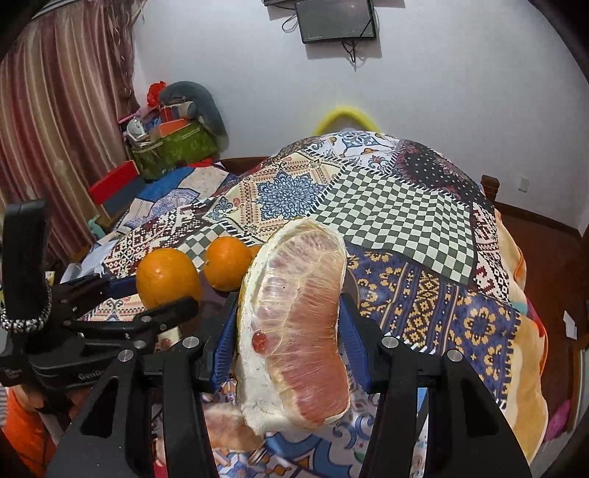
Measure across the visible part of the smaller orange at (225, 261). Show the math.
Physical size ~ 6.2 cm
Edge pixels: (214, 288), (236, 238)
Size in the image = sqrt((236 - 214)**2 + (288 - 238)**2) = 55 px
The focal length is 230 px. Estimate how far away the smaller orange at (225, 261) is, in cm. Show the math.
Depth = focal length * physical size / size in the image = 230 * 6.2 / 55 = 25.9 cm
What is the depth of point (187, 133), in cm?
133.5
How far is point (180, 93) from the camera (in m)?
1.214
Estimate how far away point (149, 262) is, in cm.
15.6
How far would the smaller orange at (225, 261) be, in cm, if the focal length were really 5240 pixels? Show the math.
Depth = focal length * physical size / size in the image = 5240 * 6.2 / 55 = 590.7 cm
